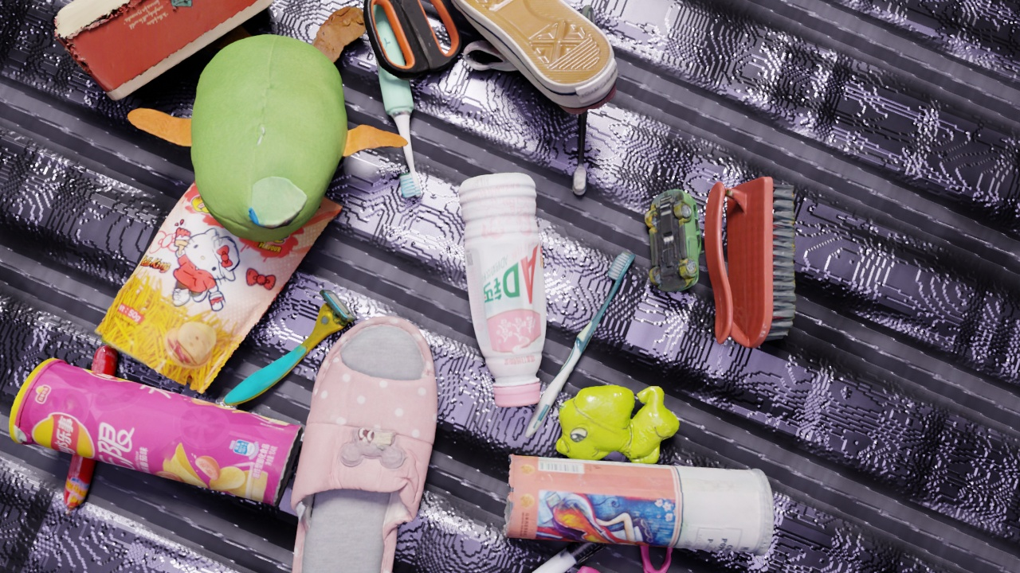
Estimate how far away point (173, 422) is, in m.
0.569
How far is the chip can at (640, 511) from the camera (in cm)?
61.5
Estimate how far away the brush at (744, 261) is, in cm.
63.9
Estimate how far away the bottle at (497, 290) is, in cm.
63.3
